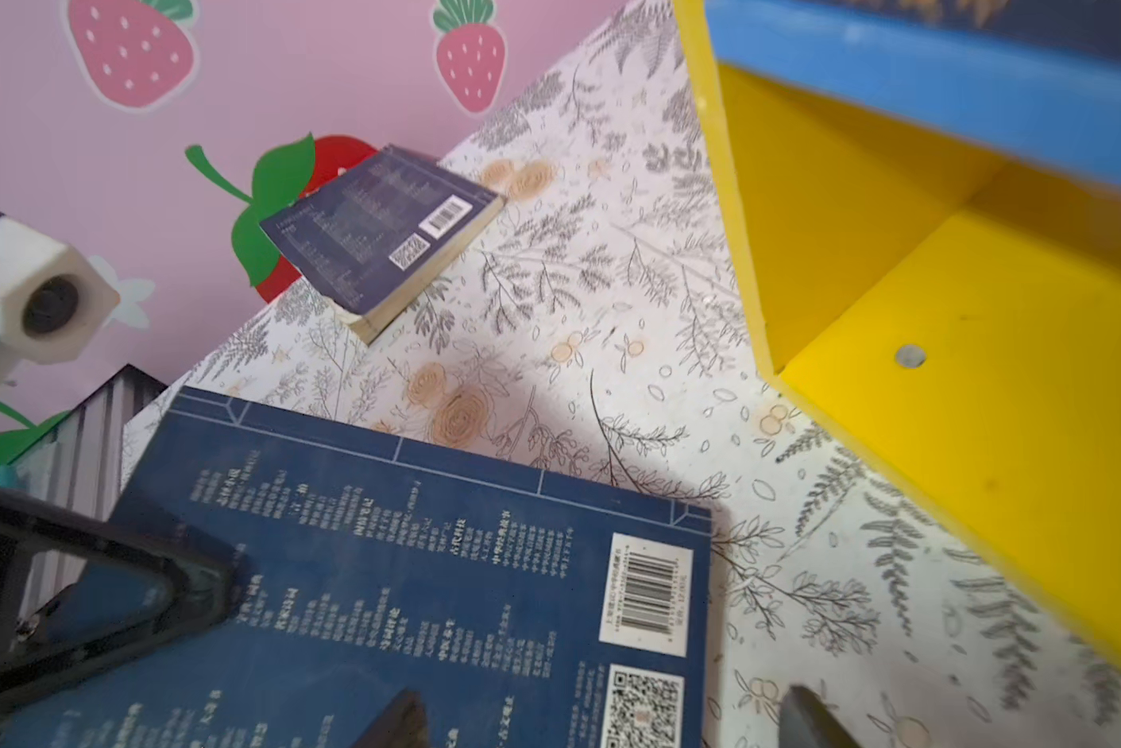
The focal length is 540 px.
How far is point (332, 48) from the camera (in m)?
0.422
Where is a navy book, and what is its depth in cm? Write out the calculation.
Position in the image: (369, 238)
Endpoints: (313, 285), (435, 164)
Size in the image = √((435 - 313)² + (285 - 164)²) = 172 px
True size ≈ 13.0 cm
Distance from the camera = focal length × true size / size in the image = 540 × 13.0 / 172 = 40.8 cm
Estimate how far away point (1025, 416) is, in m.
0.172
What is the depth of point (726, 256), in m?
0.271
